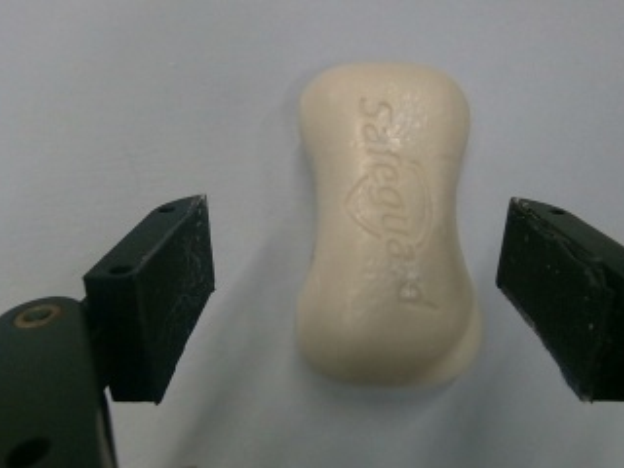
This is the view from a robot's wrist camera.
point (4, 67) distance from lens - 6.0 inches
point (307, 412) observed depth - 5.1 inches
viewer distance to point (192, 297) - 3.8 inches
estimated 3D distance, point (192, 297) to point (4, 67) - 4.8 inches
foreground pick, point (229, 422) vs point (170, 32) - point (229, 422)
